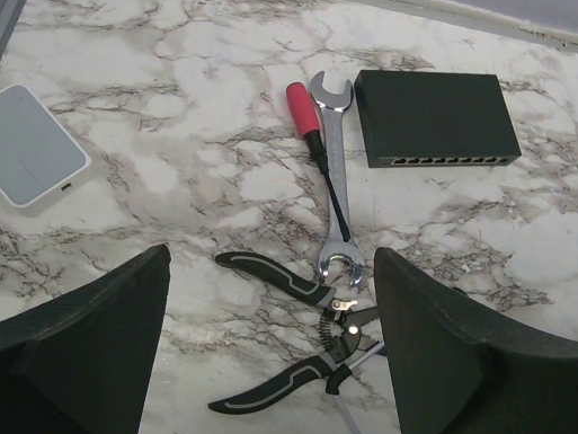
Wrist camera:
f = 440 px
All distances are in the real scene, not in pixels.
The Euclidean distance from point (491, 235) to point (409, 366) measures 36.8 centimeters.
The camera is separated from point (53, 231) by 36.0 centimeters.
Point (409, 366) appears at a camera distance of 10.7 centimeters.
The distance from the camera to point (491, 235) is 43.3 centimeters.
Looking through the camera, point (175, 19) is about 45.3 centimeters away.
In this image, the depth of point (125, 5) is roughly 44.8 centimeters.
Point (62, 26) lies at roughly 42.6 centimeters from the camera.
